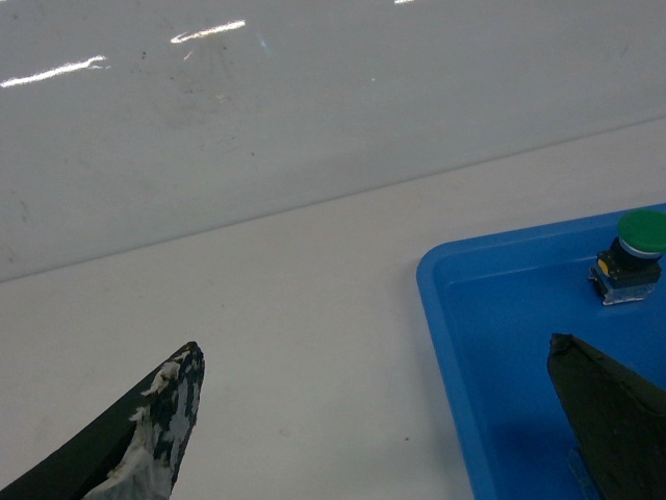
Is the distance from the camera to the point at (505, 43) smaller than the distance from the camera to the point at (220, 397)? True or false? false
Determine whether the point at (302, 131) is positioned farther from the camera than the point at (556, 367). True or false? true
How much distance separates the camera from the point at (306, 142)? The range from the camera to the point at (306, 142) is 46.4 cm.
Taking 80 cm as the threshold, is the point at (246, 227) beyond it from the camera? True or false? false
